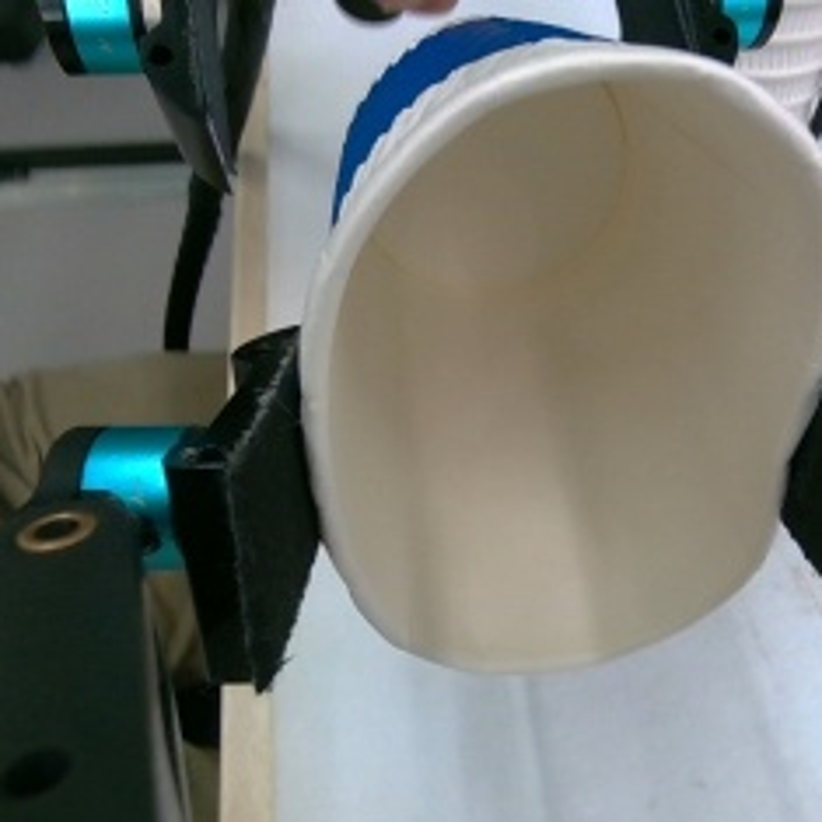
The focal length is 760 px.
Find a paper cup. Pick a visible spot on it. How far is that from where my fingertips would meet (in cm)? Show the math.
Where the fingertips would meet: at (549, 462), depth ≈ 11.2 cm
Paper cup: at (585, 274), depth ≈ 15.6 cm
Ahead = object depth - fingertip depth = 15.6 - 11.2 = 4.4 cm
Right of the fingertips ≈ 1.1 cm
Down from the fingertips ≈ -3.6 cm
Straight-line distance = sqrt(ahead^2 + right^2 + down^2) = sqrt(4.4^2 + 1.1^2 + (-3.6)^2) = 5.8 cm
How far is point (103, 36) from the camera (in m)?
0.12
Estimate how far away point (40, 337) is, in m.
1.17
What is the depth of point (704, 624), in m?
0.23
